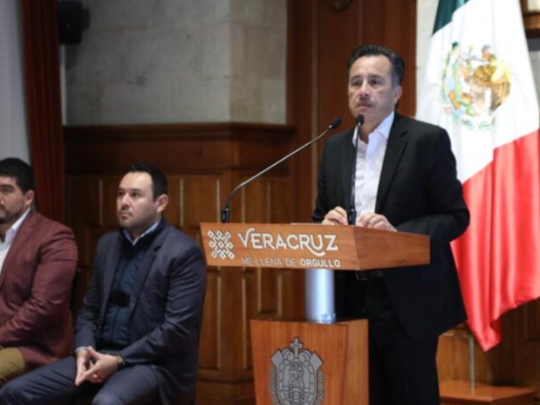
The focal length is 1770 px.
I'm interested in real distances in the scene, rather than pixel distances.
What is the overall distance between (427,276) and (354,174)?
0.39m

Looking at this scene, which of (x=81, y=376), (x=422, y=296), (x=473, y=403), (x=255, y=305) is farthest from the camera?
(x=255, y=305)

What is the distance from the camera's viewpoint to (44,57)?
10.0 metres

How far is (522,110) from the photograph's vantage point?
7955mm

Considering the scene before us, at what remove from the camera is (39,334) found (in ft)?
24.4

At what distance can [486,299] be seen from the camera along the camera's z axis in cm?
809

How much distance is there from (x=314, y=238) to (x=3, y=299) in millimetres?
3141

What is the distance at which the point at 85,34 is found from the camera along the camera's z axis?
10430mm

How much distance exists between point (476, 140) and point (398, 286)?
3008 mm

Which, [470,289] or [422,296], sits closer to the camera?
[422,296]

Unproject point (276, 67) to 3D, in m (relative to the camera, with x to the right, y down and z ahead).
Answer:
(0.04, -0.77, 10.09)

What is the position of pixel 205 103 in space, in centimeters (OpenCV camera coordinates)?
(-36, -55, 979)

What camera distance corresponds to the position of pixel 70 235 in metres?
7.61

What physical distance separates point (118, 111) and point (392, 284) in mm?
5326

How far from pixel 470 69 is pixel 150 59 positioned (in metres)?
2.54

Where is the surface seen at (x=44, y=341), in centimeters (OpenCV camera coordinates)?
(-95, 59, 747)

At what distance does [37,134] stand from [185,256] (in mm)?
3358

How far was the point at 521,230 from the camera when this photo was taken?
8.01 m

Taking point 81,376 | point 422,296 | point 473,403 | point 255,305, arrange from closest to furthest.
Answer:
point 422,296, point 81,376, point 473,403, point 255,305

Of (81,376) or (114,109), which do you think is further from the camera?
(114,109)

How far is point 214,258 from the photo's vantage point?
4.89 meters

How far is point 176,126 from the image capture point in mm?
9819
